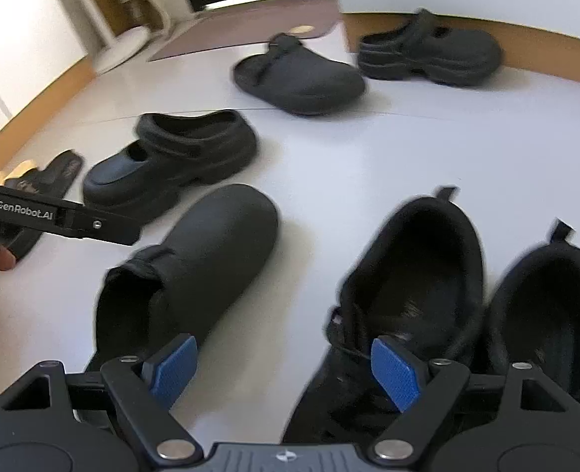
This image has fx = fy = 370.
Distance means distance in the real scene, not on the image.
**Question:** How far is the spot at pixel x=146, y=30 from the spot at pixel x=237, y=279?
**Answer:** As the crow flies, the spot at pixel x=146, y=30 to the spot at pixel x=237, y=279 is 128.0 cm.

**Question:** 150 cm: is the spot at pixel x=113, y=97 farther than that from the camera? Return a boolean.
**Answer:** false

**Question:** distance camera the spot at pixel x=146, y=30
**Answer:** From the viewpoint of this photo, the spot at pixel x=146, y=30 is 118.1 cm away.

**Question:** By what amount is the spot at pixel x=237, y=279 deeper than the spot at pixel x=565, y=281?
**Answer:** The camera's distance to the spot at pixel x=237, y=279 is greater than its distance to the spot at pixel x=565, y=281 by 12.9 cm.

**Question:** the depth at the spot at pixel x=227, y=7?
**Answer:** From the lens, the spot at pixel x=227, y=7 is about 117.7 cm away.

